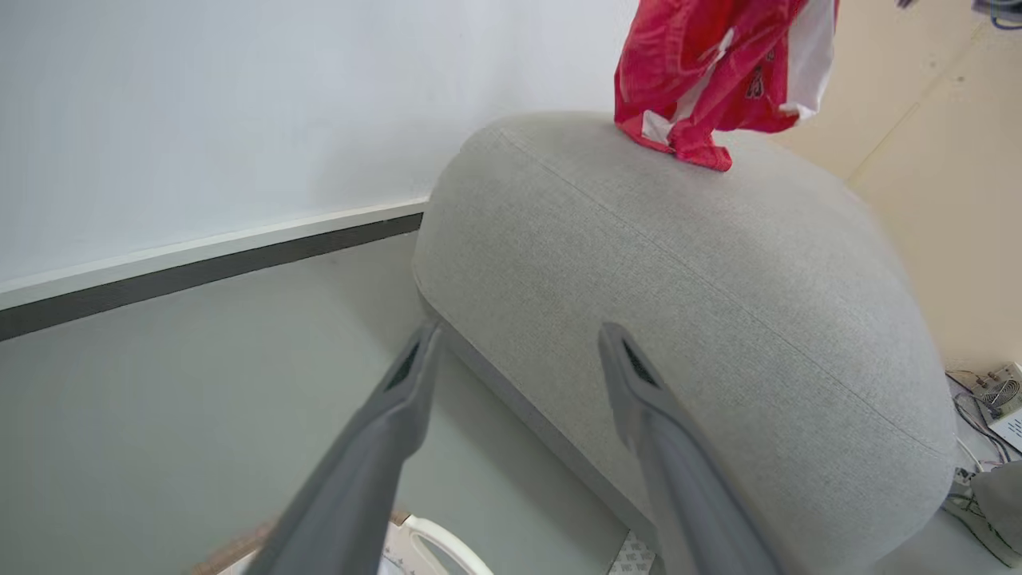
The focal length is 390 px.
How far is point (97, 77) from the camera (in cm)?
31.1
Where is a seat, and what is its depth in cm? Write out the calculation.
Location: (679, 263)
Opposite edges: (500, 121), (916, 533)
Apparent size = sqrt((916 - 500)^2 + (533 - 121)^2) = 585 px
Real size: about 50.9 cm
Distance from the camera = focal length * real size / apparent size = 390 * 50.9 / 585 = 33.9 cm
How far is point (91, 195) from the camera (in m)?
0.36
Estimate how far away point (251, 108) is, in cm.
42.2
